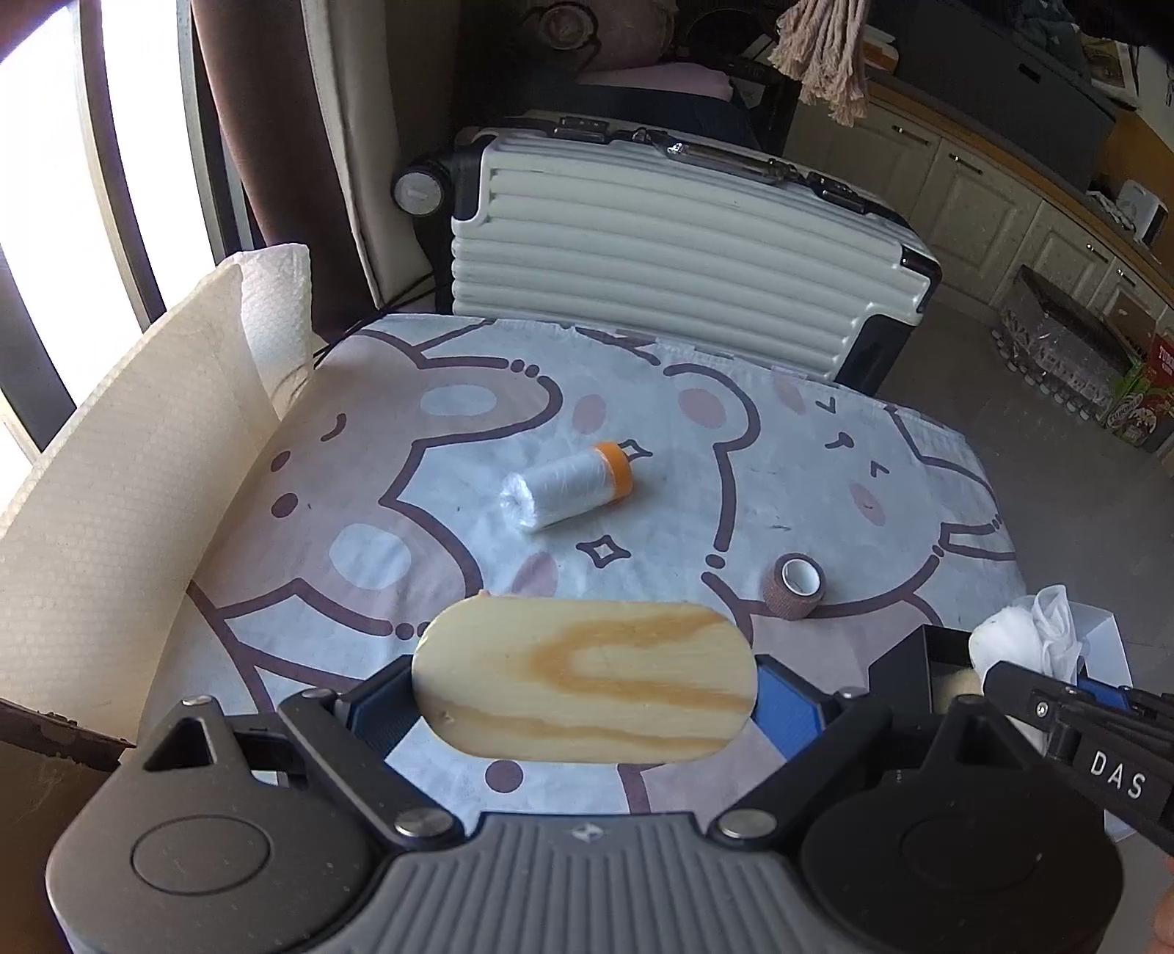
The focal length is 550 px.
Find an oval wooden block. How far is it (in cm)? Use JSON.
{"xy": [511, 677], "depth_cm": 12.8}
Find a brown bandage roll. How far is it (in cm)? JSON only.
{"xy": [792, 588], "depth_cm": 35.2}
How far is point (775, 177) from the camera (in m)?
0.417
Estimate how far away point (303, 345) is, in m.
0.459
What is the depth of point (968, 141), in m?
0.787
